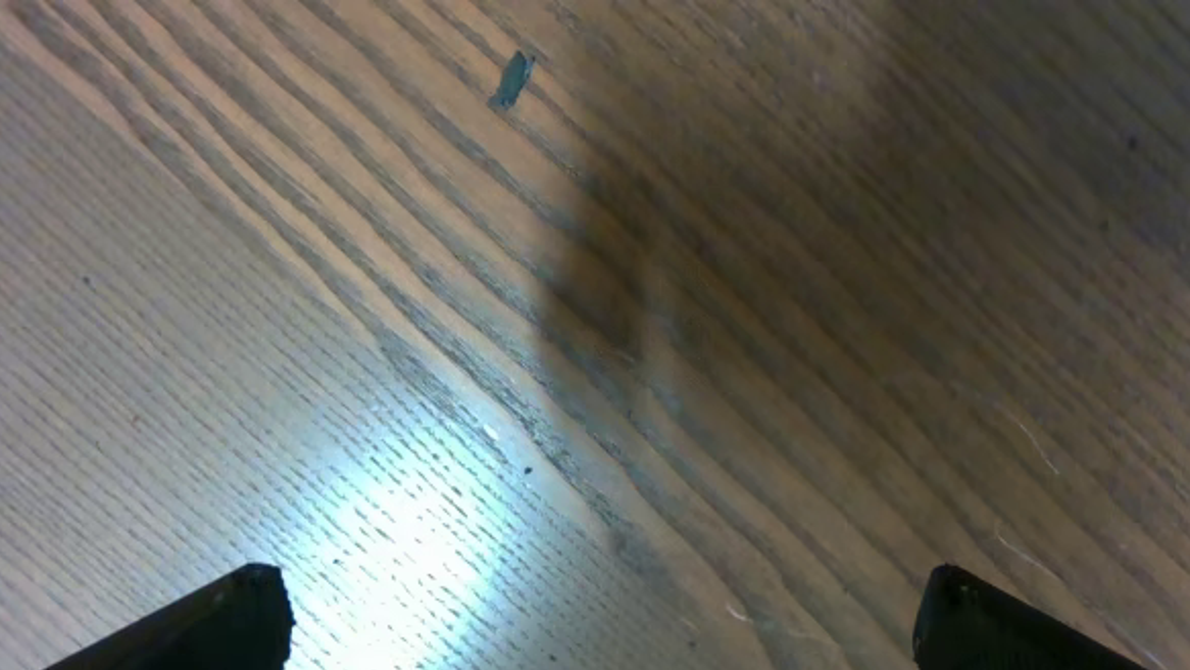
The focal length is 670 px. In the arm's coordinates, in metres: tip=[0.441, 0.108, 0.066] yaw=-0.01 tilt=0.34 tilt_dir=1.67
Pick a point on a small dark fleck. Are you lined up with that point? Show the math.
Small dark fleck: at (519, 64)
Where the gripper would land: (598, 460)
Gap right in the image: about -0.020 m
Gap up in the image: about 0.100 m
Image right, in the arm's axes = (cos(yaw), sin(yaw)) = (cos(-0.01), sin(-0.01)) = (1.000, -0.010)
Image up, in the arm's axes = (-sin(yaw), cos(yaw)) = (0.010, 1.000)
Move = gap right * image right + gap up * image up = -0.020 * (1.000, -0.010) + 0.100 * (0.010, 1.000) = (-0.019, 0.100) m
New position = tip + move = (0.441, 0.108) + (-0.019, 0.100) = (0.422, 0.208) m
Length of the move = sqrt((-0.019)^2 + 0.100^2) = 0.102 m
Lined up (within 0.02 m)? 0.102 >= 0.02, so no
